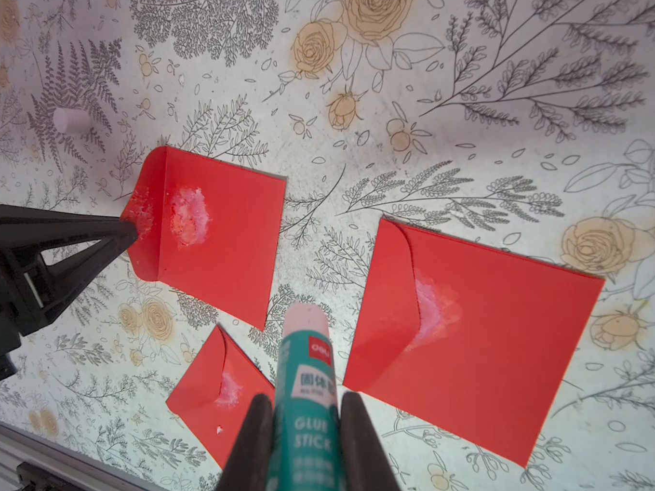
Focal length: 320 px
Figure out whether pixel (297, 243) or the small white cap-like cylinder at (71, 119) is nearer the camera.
pixel (297, 243)
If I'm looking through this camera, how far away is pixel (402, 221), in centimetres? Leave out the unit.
19.3
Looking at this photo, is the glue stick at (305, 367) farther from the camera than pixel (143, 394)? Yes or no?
No
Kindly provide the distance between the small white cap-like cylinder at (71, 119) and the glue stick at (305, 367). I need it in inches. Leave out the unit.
12.2
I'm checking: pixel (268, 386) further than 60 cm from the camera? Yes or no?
No
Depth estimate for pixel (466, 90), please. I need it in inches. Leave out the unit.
6.6
